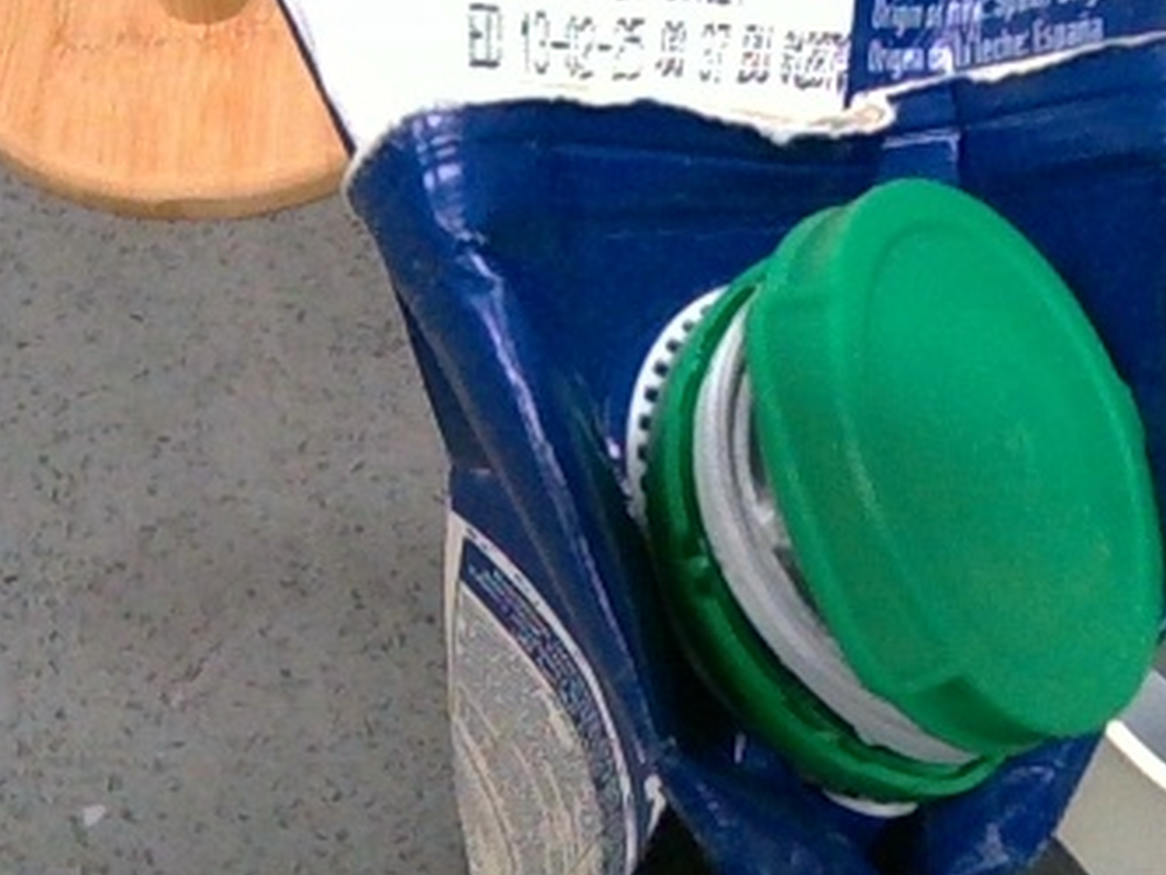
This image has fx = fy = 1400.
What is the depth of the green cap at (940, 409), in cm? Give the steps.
Actual size ≈ 2.8 cm
Endpoints: (869, 194), (1049, 735)
Size in the image = √((1049 - 869)² + (735 - 194)²) = 570 px
Depth = focal length · actual size / size in the image = 1400 · 2.8 / 570 = 6.9 cm
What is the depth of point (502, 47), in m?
0.075
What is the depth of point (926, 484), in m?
0.066
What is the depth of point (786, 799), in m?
0.073
